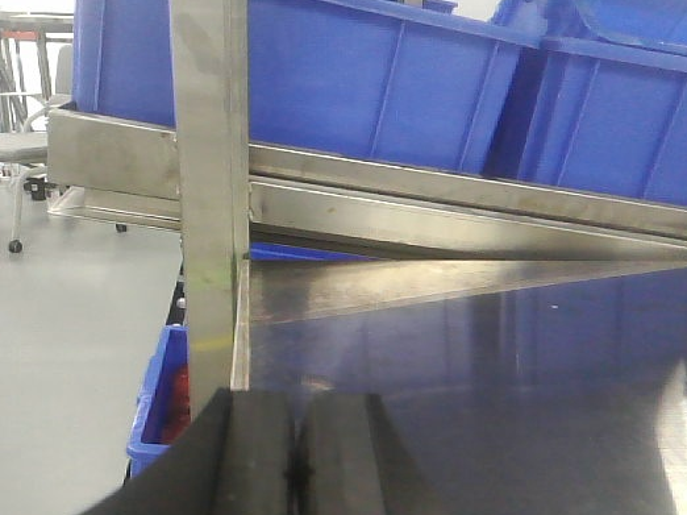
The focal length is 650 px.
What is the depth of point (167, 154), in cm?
61.6
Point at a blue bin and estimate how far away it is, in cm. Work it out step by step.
Location: (603, 116)
Edge pixels: (601, 191), (623, 47)
Span in the image = sqrt((623 - 601)**2 + (191 - 47)**2) = 146 px
True span ~ 14.8 cm
Distance = focal length * true span / span in the image = 650 * 14.8 / 146 = 65.9 cm
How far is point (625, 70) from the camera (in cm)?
66.2
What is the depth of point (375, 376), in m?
0.426
